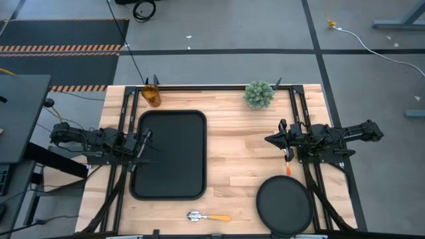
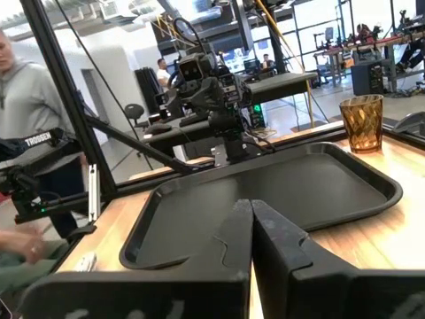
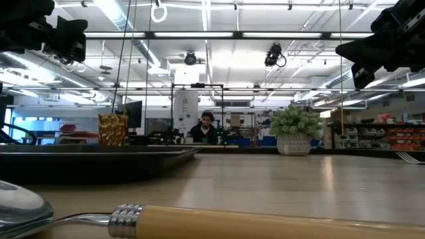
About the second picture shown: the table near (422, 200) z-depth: 404 mm
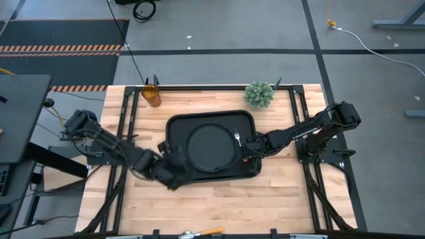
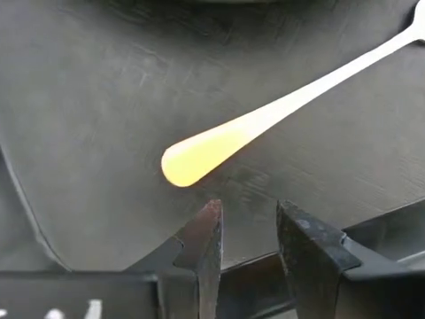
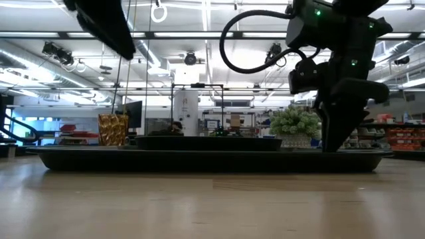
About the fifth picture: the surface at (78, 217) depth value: 128 mm
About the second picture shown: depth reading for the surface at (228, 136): 752 mm
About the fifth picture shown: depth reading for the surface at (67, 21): 120 mm
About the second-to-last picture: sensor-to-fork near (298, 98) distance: 124 mm
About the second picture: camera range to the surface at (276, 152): 714 mm
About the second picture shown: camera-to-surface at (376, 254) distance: 333 mm
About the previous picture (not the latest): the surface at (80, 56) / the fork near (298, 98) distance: 94 mm
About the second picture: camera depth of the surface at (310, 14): 4469 mm
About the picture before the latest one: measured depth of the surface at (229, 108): 125 mm
